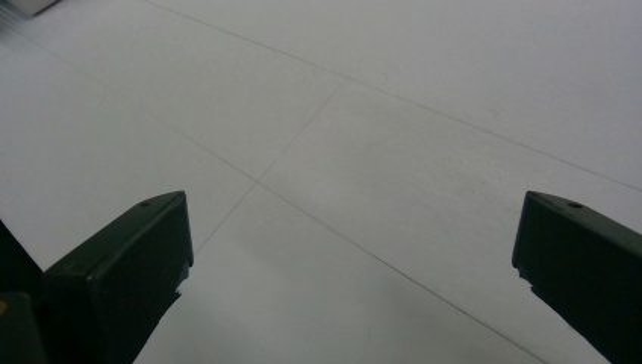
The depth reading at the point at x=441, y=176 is 17.0 cm.
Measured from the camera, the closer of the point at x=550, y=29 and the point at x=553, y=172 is the point at x=553, y=172.
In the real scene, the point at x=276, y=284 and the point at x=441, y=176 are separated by 9.9 cm, point to point.
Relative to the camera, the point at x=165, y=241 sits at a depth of 7.8 cm.
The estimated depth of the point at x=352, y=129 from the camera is 19.4 cm.
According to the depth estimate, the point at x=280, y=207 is 17.7 cm from the camera.
